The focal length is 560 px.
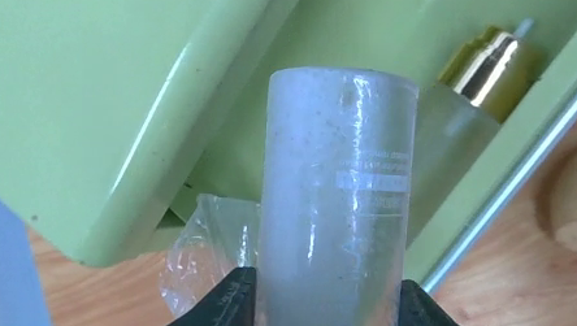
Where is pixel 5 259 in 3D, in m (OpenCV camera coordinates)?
(-0.246, 0.085, 0.501)

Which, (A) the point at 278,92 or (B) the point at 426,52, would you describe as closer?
(A) the point at 278,92

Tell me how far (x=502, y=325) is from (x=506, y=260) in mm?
39

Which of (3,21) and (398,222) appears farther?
(3,21)

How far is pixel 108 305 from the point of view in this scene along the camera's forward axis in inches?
17.87

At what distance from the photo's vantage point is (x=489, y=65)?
22.3cm

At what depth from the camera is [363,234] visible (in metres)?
0.120

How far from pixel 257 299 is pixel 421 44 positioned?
18.1 cm

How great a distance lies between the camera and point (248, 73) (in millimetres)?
222

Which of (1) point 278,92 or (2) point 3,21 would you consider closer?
(1) point 278,92

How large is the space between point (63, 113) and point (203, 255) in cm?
8.1

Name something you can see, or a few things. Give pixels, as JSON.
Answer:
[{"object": "frosted clear cylindrical bottle", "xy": [335, 209]}]

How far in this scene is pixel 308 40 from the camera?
0.958ft

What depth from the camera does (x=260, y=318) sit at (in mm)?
126

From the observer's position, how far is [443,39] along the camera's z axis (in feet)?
0.871

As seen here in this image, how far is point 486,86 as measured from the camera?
0.729ft

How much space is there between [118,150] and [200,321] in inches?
4.93

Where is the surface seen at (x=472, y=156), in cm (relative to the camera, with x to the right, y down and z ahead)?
(7.7, -0.3, 23.0)
